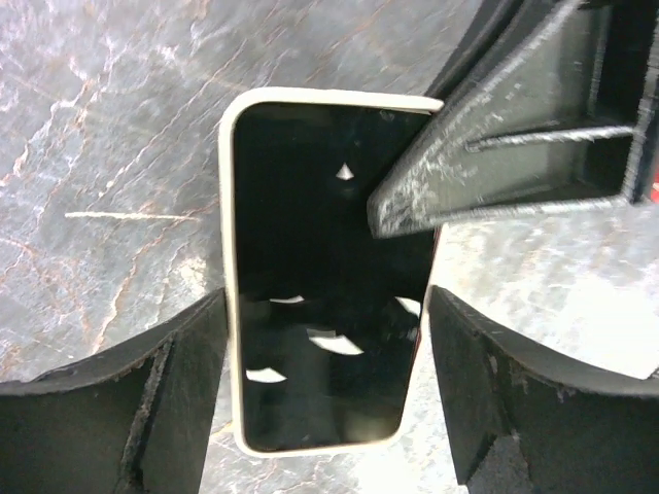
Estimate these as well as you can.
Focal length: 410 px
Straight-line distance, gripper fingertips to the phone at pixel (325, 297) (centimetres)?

0.6 cm

